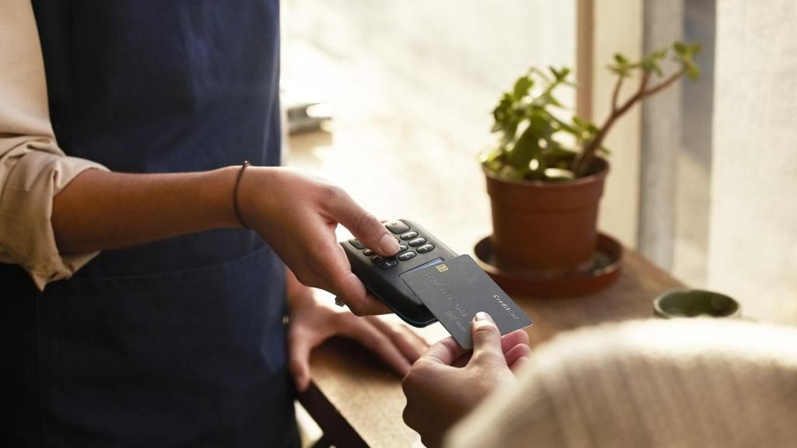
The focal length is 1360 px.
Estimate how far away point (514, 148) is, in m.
1.231
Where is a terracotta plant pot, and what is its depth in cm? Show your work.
Position in the image: (545, 221)
Edges: (493, 236), (598, 203)
Size in the image = sqrt((598 - 493)**2 + (236 - 203)**2) = 110 px
Physical size ~ 10.1 cm
Distance from the camera = focal length * physical size / size in the image = 1360 * 10.1 / 110 = 124.9 cm
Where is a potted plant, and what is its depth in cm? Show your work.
Position in the image: (559, 163)
Edges: (498, 265), (676, 42)
Size in the image = sqrt((676 - 498)**2 + (265 - 42)**2) = 285 px
Physical size ~ 26.1 cm
Distance from the camera = focal length * physical size / size in the image = 1360 * 26.1 / 285 = 124.5 cm
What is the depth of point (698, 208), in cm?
144.6
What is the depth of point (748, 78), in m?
1.281
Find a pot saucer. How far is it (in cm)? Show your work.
Position in the image: (556, 280)
Edges: (488, 274), (619, 270)
Size in the image = sqrt((619 - 488)**2 + (274 - 270)**2) = 131 px
Physical size ~ 12.0 cm
Distance from the camera = focal length * physical size / size in the image = 1360 * 12.0 / 131 = 124.6 cm
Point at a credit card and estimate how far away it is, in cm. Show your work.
Position in the image: (464, 296)
Edges: (405, 273), (528, 325)
Size in the image = sqrt((528 - 405)**2 + (325 - 273)**2) = 134 px
Physical size ~ 9.4 cm
Distance from the camera = focal length * physical size / size in the image = 1360 * 9.4 / 134 = 95.4 cm
